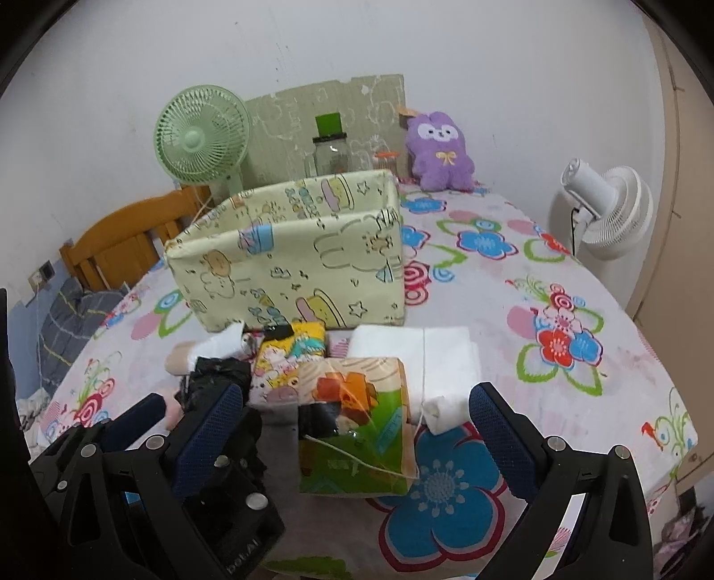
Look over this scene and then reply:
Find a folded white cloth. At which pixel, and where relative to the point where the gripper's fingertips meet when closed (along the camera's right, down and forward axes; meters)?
(424, 357), offset (0.041, -0.005, 0.033)

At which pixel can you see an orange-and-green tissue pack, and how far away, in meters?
(357,424), 0.119 meters

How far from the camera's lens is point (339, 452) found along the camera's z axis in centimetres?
11.2

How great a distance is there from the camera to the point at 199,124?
0.361m

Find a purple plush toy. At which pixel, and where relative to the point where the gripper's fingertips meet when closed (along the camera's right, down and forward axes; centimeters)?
(440, 152), offset (17.4, -35.0, 35.2)

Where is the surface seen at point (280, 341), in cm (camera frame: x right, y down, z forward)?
(-5.3, 2.5, 19.2)

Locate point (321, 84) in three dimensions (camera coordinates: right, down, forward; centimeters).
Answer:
(-7.9, -52.7, 49.6)

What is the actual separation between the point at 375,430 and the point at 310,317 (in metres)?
0.120

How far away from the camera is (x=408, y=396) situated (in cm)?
13.9

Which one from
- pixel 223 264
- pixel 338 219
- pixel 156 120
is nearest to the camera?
pixel 338 219

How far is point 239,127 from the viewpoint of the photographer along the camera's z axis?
39.7 cm

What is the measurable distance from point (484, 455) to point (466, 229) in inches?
12.06

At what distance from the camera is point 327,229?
0.168 metres

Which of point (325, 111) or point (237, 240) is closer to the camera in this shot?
point (237, 240)

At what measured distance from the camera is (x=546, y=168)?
575 millimetres

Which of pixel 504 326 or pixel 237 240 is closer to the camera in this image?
pixel 237 240

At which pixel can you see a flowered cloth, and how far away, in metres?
(558, 286), 0.229 metres

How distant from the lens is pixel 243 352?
202 millimetres

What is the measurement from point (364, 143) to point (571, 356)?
2.065 ft

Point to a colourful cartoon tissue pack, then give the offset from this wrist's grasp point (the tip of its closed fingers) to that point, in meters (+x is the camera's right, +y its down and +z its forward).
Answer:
[286, 362], offset (-0.046, 0.000, 0.045)

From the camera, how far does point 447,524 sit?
0.100 m

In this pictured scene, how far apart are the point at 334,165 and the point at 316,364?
48.0 cm
